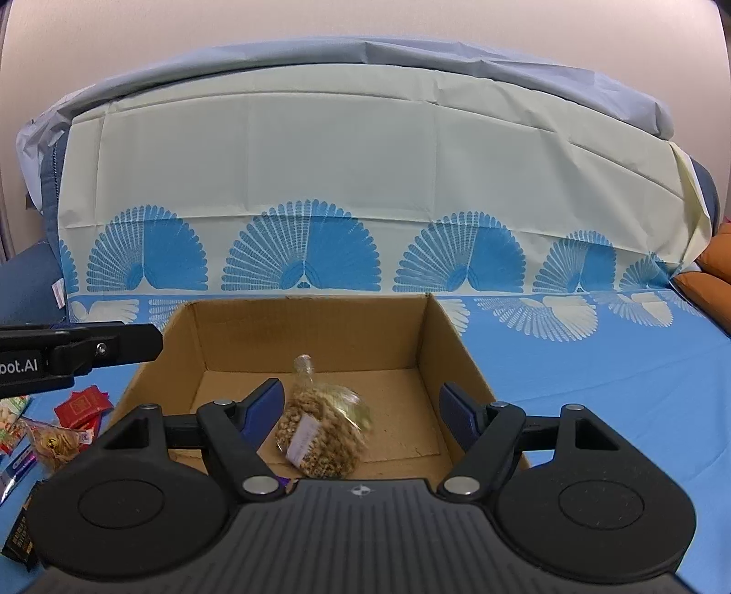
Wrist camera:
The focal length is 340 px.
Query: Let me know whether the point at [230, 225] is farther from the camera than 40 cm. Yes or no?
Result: Yes
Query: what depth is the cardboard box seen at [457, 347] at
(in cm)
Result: 30.1
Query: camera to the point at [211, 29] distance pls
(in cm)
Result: 51.4
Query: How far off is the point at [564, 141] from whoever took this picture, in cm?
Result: 57.2
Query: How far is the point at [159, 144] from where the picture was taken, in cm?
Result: 48.4
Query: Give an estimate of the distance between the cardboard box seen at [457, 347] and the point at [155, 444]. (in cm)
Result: 27.3
